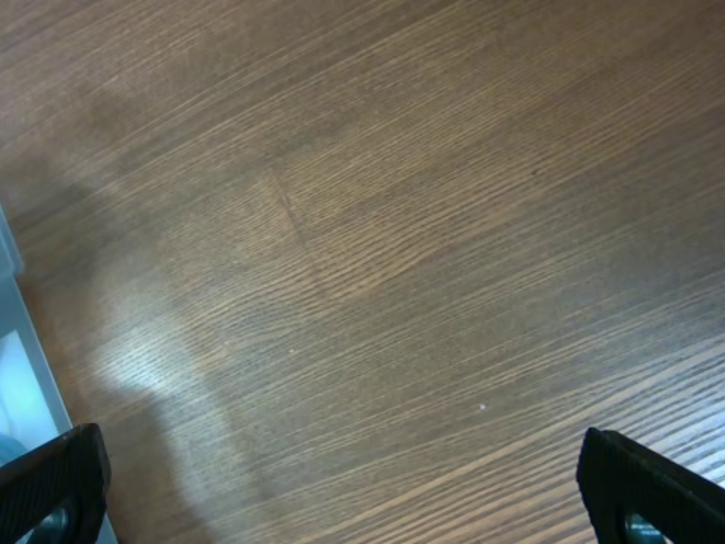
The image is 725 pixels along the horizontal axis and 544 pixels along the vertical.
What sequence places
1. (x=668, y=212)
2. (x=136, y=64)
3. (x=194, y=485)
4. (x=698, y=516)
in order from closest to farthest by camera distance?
(x=698, y=516), (x=668, y=212), (x=194, y=485), (x=136, y=64)

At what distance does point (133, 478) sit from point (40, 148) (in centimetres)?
23.9

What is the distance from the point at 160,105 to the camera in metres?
0.333

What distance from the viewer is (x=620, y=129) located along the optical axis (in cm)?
29.3

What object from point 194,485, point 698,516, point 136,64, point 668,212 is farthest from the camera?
point 136,64

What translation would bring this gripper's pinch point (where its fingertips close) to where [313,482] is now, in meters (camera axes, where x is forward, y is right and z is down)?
(0.208, -0.029, 0.096)

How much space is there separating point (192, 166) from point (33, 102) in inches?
5.31

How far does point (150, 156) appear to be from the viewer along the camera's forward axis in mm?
332

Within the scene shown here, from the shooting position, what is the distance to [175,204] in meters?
0.327

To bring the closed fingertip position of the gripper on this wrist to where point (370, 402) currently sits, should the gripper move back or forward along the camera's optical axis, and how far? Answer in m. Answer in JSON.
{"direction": "forward", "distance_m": 0.207}

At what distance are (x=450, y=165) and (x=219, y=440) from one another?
227 millimetres

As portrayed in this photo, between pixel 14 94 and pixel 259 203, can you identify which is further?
pixel 14 94

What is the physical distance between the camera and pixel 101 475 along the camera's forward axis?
92 mm

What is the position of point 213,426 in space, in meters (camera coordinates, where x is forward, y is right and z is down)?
(0.313, -0.096, 0.100)

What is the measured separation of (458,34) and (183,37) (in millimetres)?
187

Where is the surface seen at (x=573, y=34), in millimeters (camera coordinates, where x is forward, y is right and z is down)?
(300, 130, -146)

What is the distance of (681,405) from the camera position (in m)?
0.279

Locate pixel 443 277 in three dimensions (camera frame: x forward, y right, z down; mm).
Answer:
(301, 49, 3)

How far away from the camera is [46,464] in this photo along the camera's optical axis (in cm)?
7.4

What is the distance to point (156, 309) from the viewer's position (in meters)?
0.324

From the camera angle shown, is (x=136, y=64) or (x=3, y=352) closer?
(x=3, y=352)

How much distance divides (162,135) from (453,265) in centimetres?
21.4

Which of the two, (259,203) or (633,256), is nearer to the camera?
(633,256)

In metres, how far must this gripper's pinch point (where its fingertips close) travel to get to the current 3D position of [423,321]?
0.209

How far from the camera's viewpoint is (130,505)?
1.040ft

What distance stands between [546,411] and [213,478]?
8.26 inches

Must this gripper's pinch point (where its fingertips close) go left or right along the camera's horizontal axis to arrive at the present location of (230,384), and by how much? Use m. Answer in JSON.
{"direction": "left", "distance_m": 0.083}
